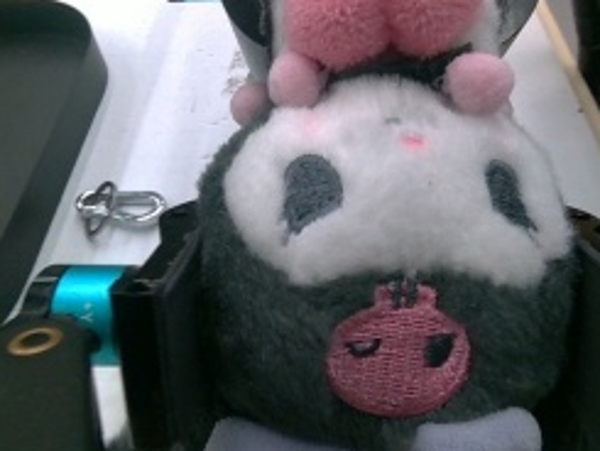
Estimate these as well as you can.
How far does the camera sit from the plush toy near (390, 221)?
62mm

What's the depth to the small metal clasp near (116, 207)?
289mm

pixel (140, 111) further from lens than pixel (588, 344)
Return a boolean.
true

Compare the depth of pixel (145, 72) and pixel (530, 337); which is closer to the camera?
pixel (530, 337)

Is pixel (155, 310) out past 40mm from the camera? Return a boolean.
true

